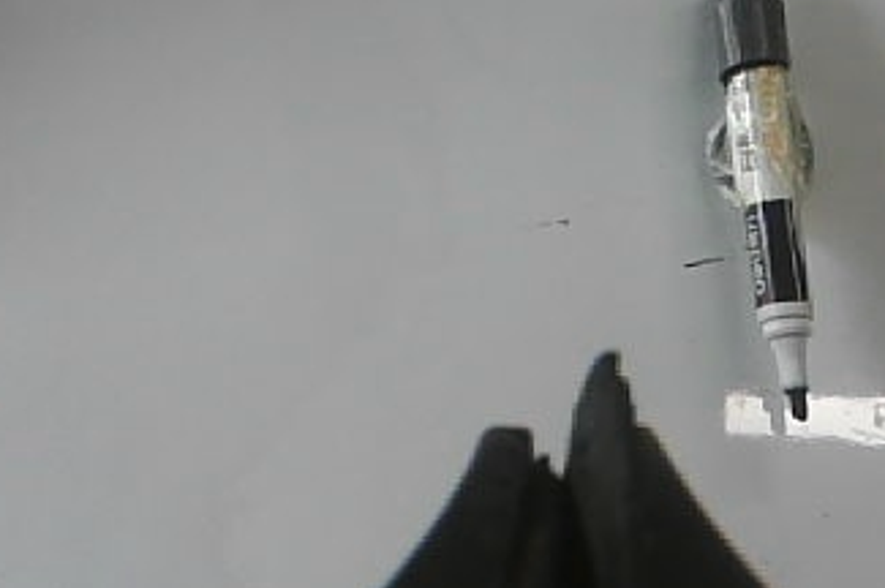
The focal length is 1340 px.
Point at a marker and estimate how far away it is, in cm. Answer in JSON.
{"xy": [763, 121], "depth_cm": 36.8}
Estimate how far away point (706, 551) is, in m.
0.091
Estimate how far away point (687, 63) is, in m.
0.398
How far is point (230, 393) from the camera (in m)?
0.379
